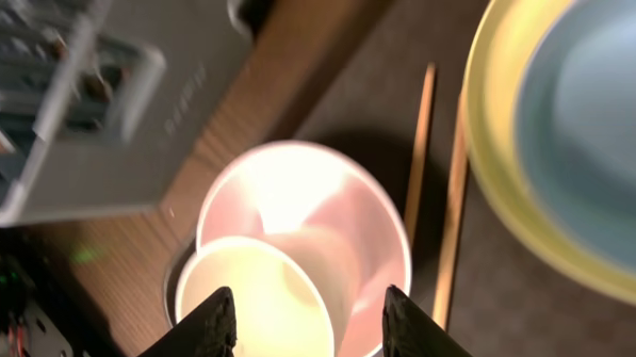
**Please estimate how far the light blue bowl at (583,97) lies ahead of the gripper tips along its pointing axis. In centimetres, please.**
9.6 centimetres

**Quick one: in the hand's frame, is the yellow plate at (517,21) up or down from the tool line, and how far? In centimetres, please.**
7.6 centimetres up

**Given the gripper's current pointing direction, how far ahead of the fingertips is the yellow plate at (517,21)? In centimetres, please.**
11.1 centimetres

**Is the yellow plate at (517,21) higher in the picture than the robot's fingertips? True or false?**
true

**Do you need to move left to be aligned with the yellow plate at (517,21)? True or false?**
false

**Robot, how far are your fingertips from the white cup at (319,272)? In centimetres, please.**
4.6 centimetres

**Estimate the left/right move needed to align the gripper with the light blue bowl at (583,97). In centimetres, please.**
13.2 centimetres right

